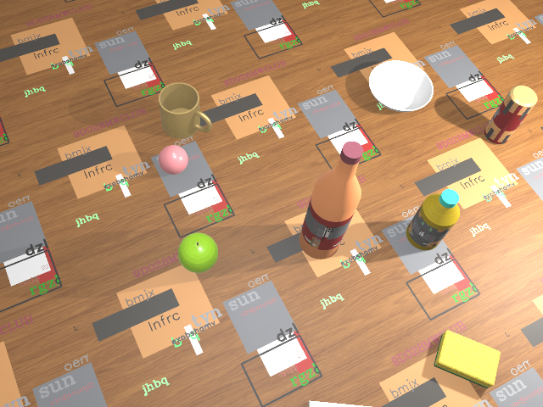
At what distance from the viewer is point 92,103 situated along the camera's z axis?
3.920 feet

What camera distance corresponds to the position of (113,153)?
1.14 metres

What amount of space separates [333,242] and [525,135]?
54.4cm

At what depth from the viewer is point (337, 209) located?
0.90 m

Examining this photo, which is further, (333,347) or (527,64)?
(527,64)

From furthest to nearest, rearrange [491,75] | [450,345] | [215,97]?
1. [491,75]
2. [215,97]
3. [450,345]

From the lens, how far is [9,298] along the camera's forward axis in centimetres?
97.9

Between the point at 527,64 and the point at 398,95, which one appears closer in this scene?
the point at 398,95

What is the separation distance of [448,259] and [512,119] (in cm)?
31.4

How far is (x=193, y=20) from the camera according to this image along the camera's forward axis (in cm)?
133.4

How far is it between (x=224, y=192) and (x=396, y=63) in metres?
0.49

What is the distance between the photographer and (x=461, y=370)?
96.1cm

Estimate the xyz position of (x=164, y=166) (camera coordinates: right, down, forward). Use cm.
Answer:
(-20.4, -7.0, 109.0)

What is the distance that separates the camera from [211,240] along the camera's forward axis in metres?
1.01

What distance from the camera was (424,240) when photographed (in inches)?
41.79

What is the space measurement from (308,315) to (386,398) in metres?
0.18

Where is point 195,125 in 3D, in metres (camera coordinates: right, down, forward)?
(-0.153, -0.158, 1.157)
